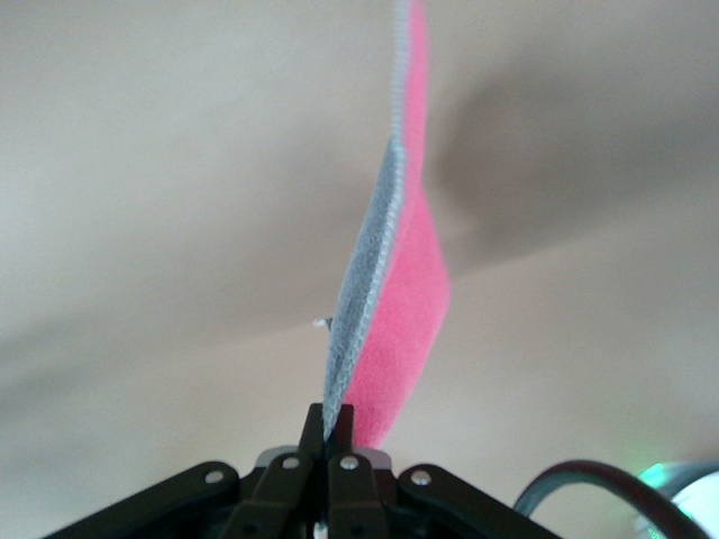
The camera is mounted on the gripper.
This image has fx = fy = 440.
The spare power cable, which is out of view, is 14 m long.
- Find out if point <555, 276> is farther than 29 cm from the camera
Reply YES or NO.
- YES.
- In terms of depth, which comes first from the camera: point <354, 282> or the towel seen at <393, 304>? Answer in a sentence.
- Point <354, 282> sits closer.
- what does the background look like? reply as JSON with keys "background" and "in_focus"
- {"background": "plain pale beige-grey surface with soft shadows", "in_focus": false}
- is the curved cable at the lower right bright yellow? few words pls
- No, it's dark, close to black.
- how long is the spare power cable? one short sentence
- The spare power cable is 14 m long.
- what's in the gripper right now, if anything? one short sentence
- The gripper is pinching a piece of fabric that's pink on one side and grey on the other.
